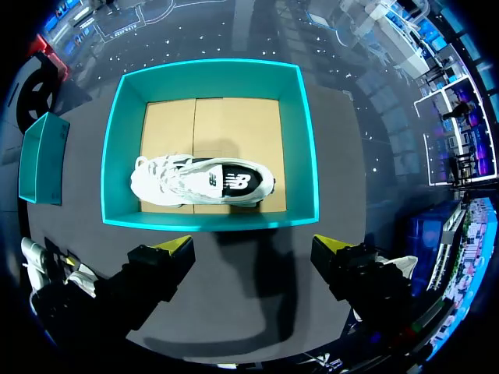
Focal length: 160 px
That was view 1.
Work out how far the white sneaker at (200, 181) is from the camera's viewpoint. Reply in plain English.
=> It's about 0.267 meters away.
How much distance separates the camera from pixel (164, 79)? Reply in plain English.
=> It's roughly 0.270 meters from the lens.
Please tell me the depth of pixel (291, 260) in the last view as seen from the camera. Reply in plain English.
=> It's roughly 0.373 meters from the lens.
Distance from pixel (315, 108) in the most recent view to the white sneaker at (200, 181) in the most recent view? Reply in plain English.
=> They're about 0.376 meters apart.
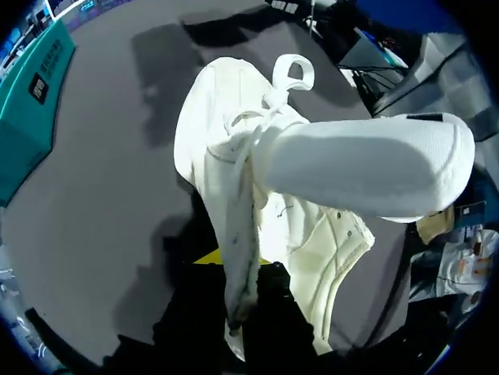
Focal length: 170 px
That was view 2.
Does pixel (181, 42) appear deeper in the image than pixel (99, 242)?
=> Yes
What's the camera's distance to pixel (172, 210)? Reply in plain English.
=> The depth is 0.179 meters.
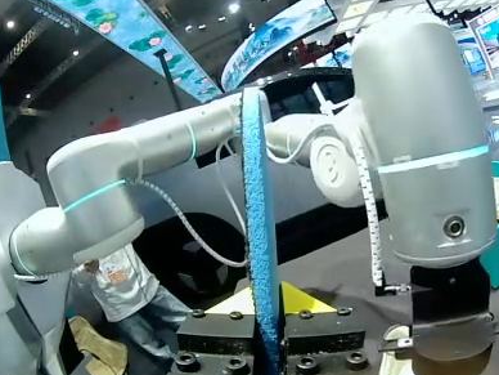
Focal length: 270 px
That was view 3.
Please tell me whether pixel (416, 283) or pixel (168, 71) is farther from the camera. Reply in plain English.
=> Pixel (168, 71) is deeper.
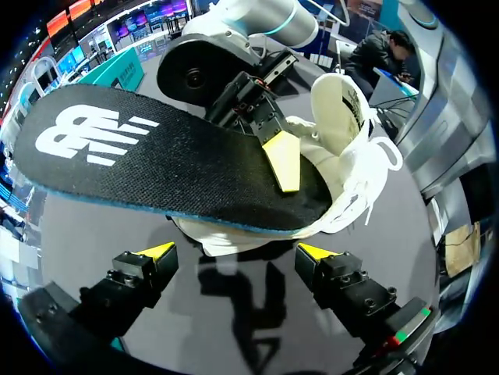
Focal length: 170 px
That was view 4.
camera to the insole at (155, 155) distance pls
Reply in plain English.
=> Its depth is about 0.064 meters.
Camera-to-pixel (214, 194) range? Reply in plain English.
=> 0.076 meters from the camera.
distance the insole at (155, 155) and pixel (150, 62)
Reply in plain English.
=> The distance is about 0.822 meters.
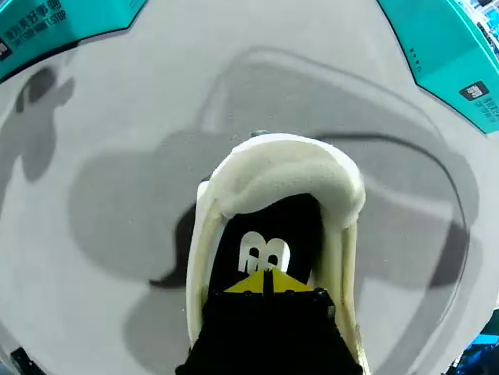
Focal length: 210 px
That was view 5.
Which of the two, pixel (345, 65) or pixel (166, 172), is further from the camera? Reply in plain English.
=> Pixel (345, 65) is farther.
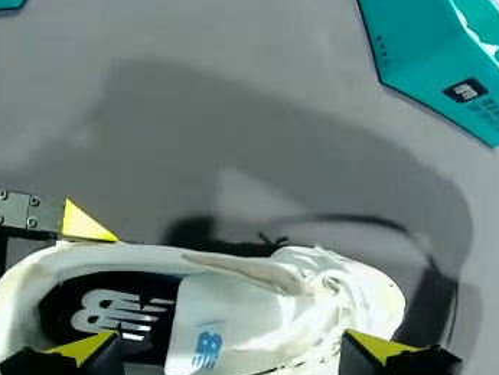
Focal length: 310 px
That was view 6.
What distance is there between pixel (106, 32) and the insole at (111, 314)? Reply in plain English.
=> About 0.231 meters.
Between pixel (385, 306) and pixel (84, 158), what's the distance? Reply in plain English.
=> Best guess: 0.251 meters.
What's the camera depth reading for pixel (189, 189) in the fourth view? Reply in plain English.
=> About 0.070 meters.
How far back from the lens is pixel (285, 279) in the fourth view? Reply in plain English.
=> 0.166 meters.
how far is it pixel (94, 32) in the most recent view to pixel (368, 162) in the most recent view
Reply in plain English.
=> Approximately 0.295 meters.
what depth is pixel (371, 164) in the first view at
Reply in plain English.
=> Somewhere near 1.034 meters.
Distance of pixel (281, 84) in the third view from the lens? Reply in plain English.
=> About 2.656 meters from the camera.
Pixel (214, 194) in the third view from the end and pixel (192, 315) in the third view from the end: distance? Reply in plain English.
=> I get 0.173 meters.
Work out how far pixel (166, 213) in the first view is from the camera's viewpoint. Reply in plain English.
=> Around 0.333 meters.
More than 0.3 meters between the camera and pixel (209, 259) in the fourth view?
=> No
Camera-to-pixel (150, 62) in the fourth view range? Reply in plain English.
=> 0.511 meters, roughly.
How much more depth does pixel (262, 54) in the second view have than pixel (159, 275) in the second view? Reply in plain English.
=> Something like 0.085 meters.
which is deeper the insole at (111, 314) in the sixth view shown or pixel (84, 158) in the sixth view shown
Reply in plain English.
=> That would be pixel (84, 158) in the sixth view shown.
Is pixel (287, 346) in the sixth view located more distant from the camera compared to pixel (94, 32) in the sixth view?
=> No
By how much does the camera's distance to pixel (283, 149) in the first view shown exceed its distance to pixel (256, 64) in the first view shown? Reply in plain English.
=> Pixel (283, 149) in the first view shown sits 0.122 meters further back.
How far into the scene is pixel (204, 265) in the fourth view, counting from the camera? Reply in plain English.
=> That's 0.175 meters.
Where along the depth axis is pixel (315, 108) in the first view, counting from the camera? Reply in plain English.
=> Roughly 0.422 meters.
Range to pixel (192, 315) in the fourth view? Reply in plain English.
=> 0.146 meters or so.
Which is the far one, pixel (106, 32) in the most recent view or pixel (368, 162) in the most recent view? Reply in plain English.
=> Pixel (368, 162) in the most recent view, I'd say.
